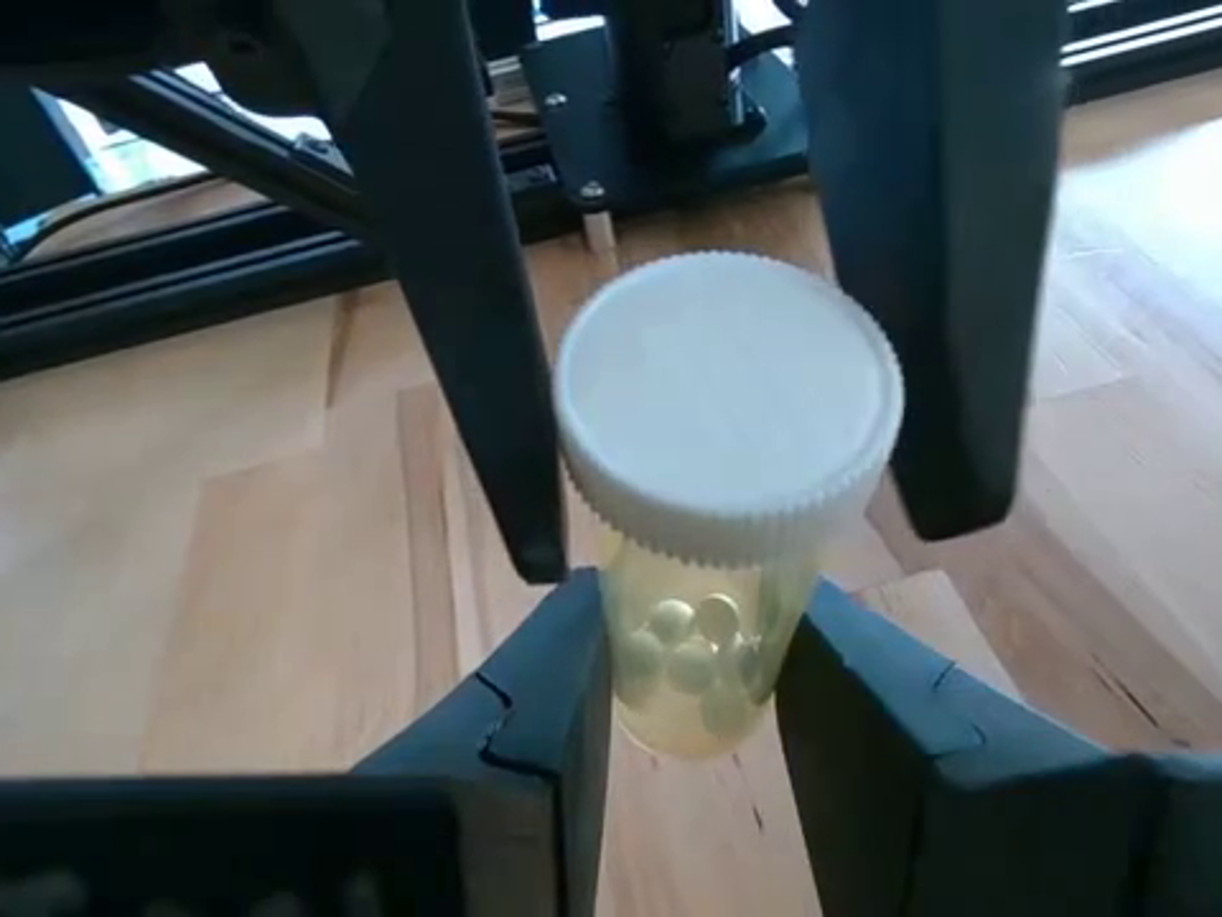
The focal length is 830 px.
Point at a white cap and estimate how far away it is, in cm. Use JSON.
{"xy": [726, 406], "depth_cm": 6.1}
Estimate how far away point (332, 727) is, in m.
0.213
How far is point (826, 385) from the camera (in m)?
0.061
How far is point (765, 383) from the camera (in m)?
0.062
